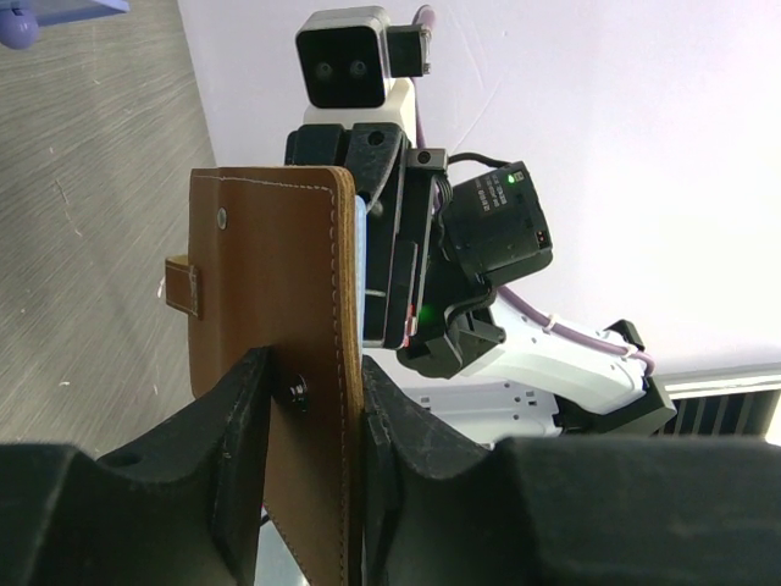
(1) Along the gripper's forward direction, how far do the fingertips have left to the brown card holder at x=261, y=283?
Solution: 0.8 cm.
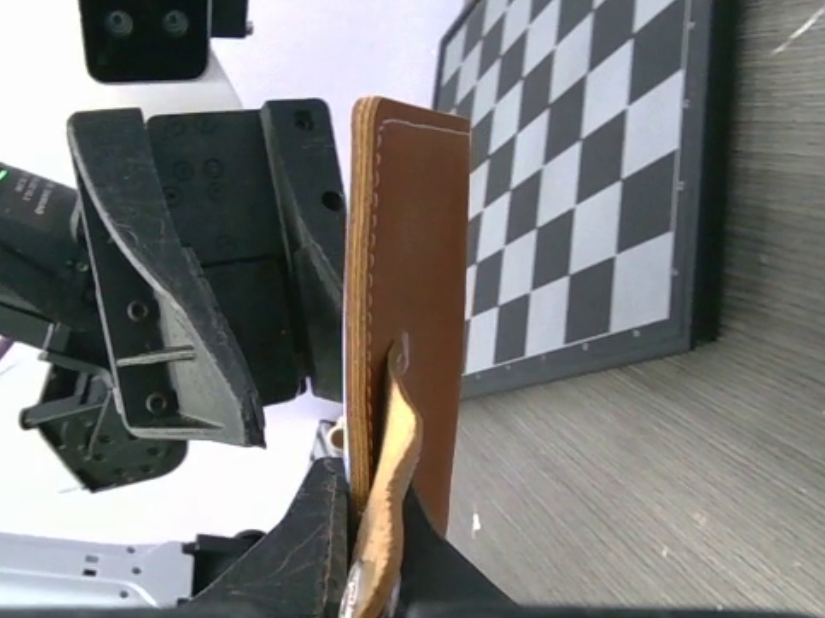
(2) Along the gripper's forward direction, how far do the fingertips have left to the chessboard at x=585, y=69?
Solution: 28.6 cm.
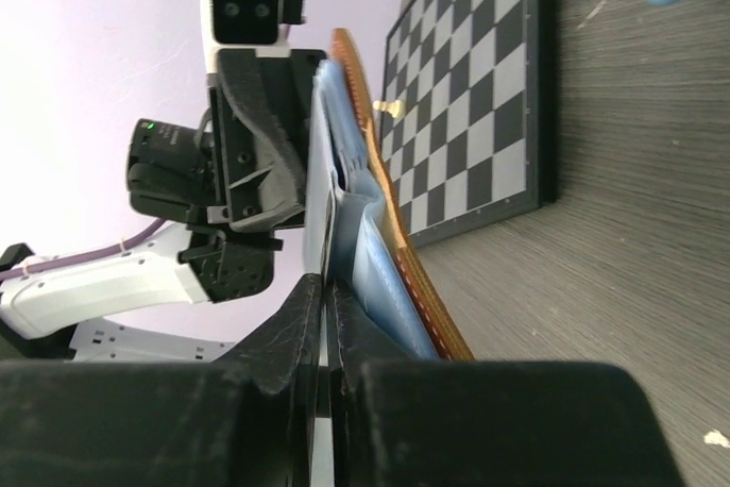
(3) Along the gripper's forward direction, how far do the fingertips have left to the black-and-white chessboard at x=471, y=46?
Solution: 28.8 cm.
